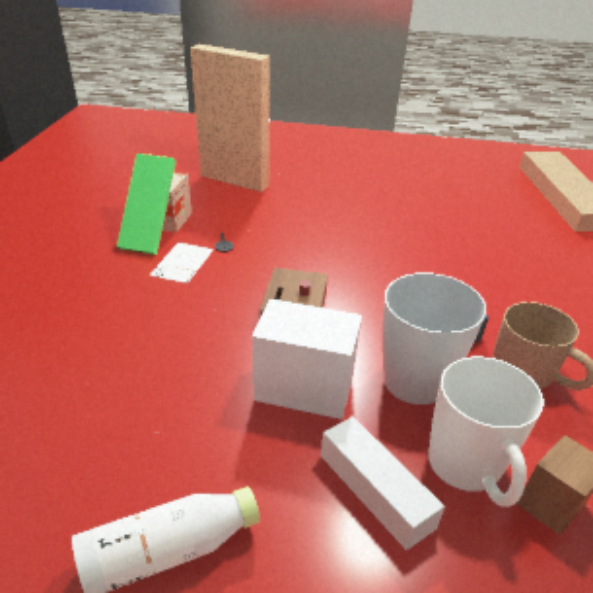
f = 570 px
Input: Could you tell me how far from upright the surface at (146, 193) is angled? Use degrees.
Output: ~45 deg.
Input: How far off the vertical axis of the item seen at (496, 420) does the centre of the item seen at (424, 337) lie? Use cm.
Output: ~10.7 centimetres.
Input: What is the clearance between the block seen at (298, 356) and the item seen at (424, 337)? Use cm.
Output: ~2.0 centimetres.
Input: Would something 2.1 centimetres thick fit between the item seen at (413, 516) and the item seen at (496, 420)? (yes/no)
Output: Yes.
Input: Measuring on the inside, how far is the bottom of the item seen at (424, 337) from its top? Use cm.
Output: ~10.1 centimetres.
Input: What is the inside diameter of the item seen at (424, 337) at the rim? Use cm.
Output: ~9.1 centimetres.
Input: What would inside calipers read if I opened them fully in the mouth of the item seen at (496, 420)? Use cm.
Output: ~7.9 centimetres.
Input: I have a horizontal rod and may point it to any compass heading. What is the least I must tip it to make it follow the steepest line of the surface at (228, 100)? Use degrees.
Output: ~90 deg.
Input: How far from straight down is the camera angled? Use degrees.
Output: ~54 deg.
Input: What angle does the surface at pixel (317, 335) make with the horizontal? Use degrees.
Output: ~0 deg.
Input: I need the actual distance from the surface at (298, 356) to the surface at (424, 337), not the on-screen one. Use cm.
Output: ~11.6 centimetres.
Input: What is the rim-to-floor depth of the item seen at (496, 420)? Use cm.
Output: ~9.1 centimetres.
